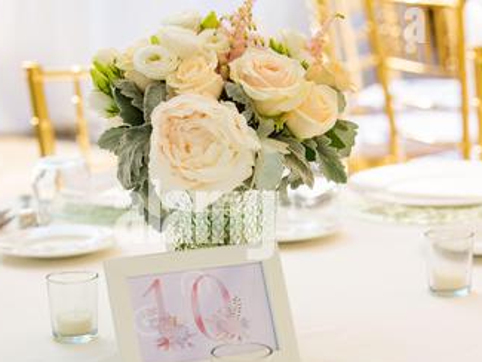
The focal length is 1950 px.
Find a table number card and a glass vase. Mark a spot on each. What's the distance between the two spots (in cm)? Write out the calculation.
Table number card: at (196, 312), depth: about 196.9 cm
Glass vase: at (223, 221), depth: about 199.8 cm
Offset in the image plane: about 9.5 cm
Depth offset = 199.8 - 196.9 = 2.9 cm
Straight-line distance = sqrt(offset in the image plane^2 + depth offset^2) = sqrt(9.5^2 + 2.9^2) = 9.9 cm
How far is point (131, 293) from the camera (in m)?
1.97
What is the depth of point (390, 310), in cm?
216.6
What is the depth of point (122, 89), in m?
1.97
